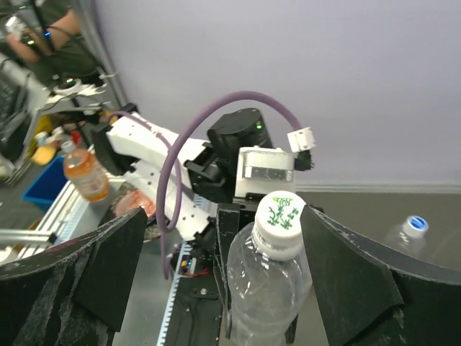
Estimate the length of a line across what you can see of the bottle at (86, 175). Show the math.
Physical size ≈ 20.1 cm
Opposite edges: (64, 142), (102, 199)
Apparent size = √((102 - 64)² + (199 - 142)²) = 69 px
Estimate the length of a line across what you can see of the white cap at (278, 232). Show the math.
Physical size ≈ 4.1 cm
Opposite edges: (277, 259), (280, 191)
Apparent size = √((280 - 277)² + (259 - 191)²) = 68 px
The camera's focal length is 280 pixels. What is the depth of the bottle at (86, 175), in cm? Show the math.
Distance = focal length · physical size / apparent size = 280 · 20.1 / 69 = 81.6 cm
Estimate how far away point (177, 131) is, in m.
0.819
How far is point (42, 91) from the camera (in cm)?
55.5
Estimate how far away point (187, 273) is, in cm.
69.0
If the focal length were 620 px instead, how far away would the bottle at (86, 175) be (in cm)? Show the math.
Distance = focal length · physical size / apparent size = 620 · 20.1 / 69 = 180.6 cm
